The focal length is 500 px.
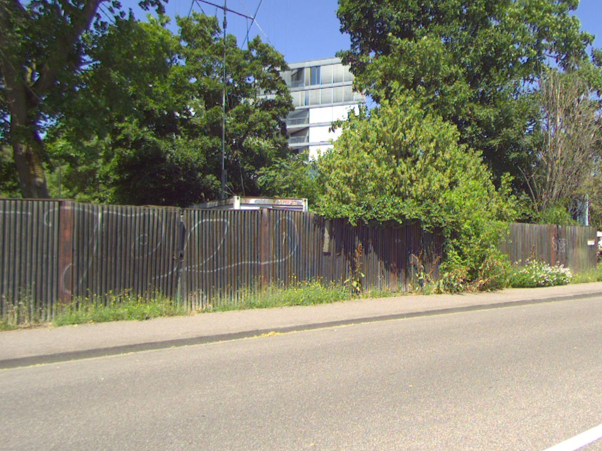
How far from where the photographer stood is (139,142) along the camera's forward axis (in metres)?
27.6

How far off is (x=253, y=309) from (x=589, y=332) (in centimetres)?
588

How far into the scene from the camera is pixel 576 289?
13877 millimetres

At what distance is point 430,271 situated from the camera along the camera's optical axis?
563 inches

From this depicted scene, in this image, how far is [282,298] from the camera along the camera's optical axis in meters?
10.9

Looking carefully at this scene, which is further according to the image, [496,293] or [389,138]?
[389,138]

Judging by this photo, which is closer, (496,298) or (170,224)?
(170,224)

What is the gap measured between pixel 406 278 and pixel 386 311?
4121 mm

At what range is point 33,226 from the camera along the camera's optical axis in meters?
8.71

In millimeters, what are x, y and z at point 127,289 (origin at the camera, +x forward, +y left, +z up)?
(9454, 3205, -1153)

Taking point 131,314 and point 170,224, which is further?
point 170,224

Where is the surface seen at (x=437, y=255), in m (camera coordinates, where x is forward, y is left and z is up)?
(14.50, -4.03, -0.85)

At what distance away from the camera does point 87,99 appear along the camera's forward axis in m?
15.1

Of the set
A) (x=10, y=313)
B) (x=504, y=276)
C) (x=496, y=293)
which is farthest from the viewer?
(x=504, y=276)

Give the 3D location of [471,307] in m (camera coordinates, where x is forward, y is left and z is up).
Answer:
(10.81, -3.77, -1.75)

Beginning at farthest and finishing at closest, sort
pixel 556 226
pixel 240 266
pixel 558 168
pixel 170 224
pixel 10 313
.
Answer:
pixel 558 168, pixel 556 226, pixel 240 266, pixel 170 224, pixel 10 313

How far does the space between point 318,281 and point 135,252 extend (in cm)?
426

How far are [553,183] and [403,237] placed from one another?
9.85m

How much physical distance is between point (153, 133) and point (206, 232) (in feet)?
65.1

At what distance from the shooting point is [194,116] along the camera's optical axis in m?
28.3

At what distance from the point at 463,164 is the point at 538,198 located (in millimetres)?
4904

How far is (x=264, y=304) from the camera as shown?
410 inches

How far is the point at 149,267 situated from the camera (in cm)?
968
